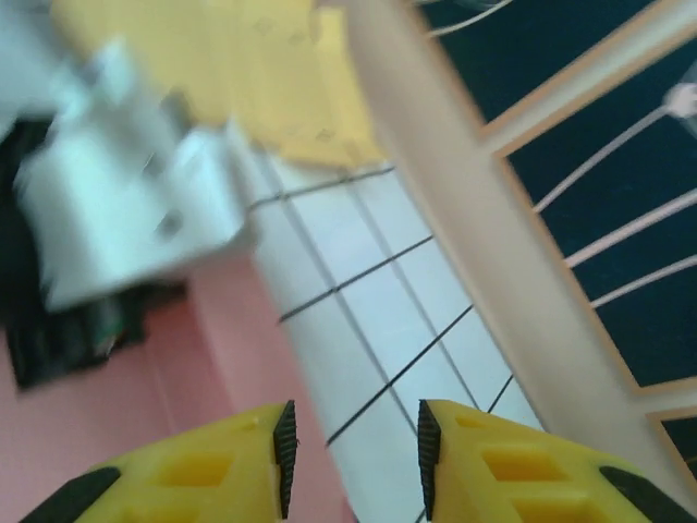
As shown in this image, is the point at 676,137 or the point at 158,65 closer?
the point at 158,65

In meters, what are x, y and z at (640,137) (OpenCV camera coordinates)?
(0.290, -0.127, 0.422)

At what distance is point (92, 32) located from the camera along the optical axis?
327mm

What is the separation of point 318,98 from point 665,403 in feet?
1.71

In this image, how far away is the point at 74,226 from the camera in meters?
0.15

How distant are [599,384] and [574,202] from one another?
0.22 meters

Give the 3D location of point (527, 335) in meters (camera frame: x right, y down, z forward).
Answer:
(0.229, 0.088, 0.547)

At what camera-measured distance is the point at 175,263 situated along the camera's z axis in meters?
0.14

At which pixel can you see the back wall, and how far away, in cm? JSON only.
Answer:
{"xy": [490, 252], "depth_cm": 54.5}

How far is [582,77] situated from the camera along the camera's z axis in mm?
437

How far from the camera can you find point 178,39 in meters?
0.39

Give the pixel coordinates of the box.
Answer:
[217, 349]

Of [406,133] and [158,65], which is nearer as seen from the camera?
[158,65]

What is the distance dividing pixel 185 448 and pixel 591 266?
51.0cm

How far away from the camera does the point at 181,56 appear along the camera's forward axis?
15.24 inches

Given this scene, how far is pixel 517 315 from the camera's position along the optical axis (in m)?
0.55

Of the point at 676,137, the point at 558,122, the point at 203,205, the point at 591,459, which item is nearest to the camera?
the point at 591,459

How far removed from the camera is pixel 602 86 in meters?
0.43

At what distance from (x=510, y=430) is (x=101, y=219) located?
0.14 meters
